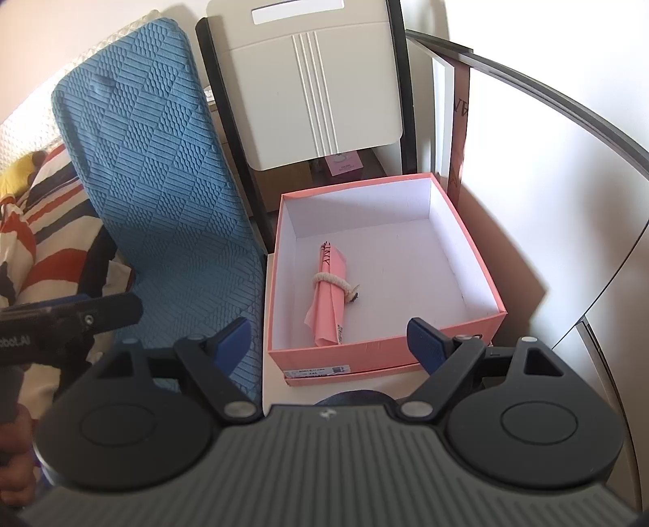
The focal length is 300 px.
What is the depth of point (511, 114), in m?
0.331
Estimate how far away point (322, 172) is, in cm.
133.0
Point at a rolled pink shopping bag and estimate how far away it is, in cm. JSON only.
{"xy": [329, 300], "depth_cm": 45.3}
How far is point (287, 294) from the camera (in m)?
0.474
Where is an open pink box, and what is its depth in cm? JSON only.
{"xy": [385, 357], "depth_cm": 35.2}
